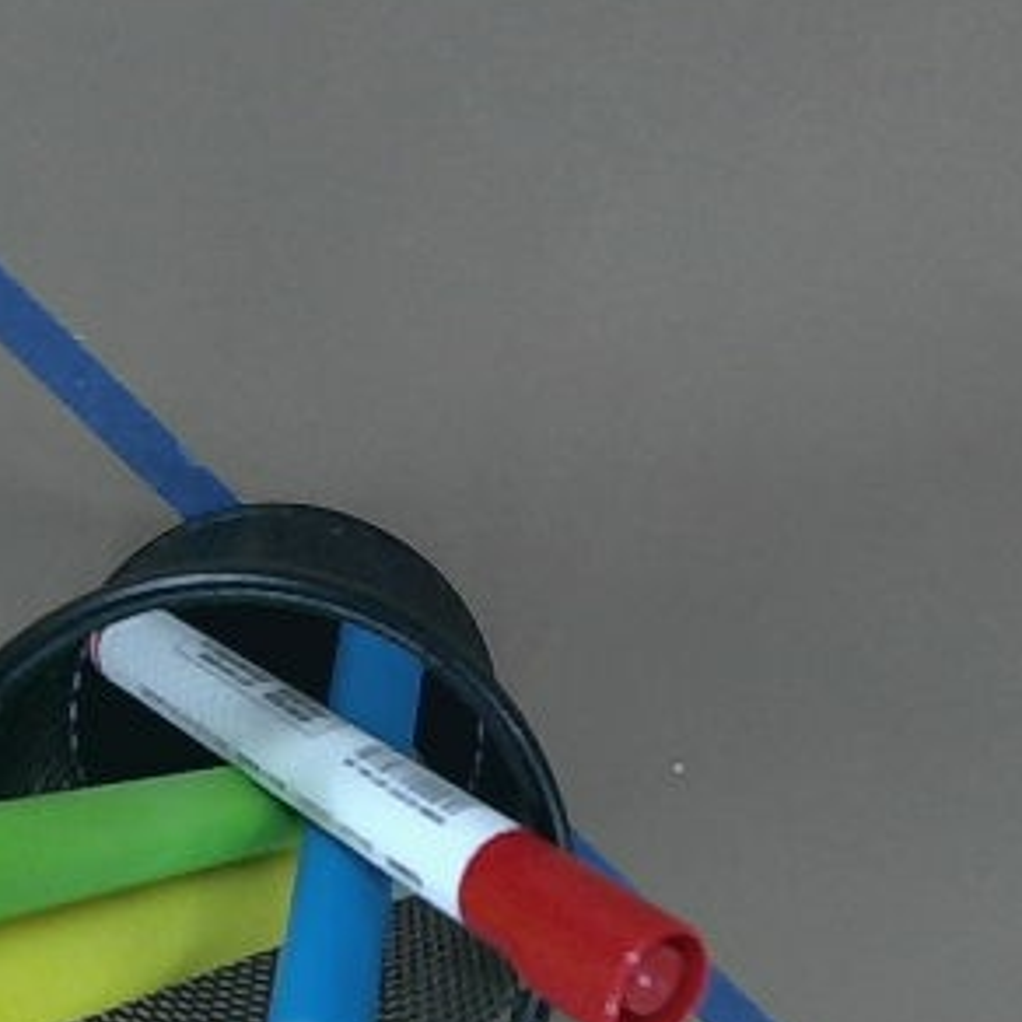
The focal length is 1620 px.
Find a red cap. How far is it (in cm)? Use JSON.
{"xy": [582, 939], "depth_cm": 18.6}
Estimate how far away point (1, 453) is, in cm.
29.1
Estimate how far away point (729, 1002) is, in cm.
32.2
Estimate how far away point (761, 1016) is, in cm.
32.3
